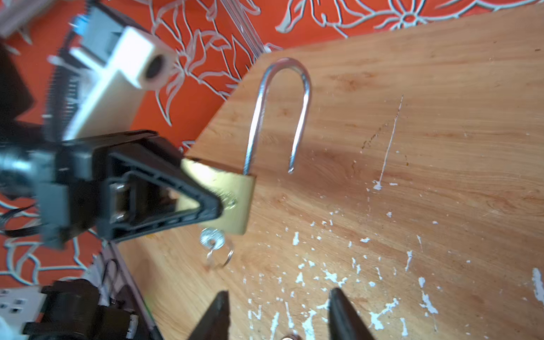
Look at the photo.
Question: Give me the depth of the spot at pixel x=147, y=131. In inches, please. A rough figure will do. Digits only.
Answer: 9

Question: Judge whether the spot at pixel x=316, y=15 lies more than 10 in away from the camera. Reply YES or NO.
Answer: YES.

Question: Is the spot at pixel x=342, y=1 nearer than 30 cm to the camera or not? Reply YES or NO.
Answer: NO.

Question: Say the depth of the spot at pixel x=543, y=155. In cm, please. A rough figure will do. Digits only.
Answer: 25

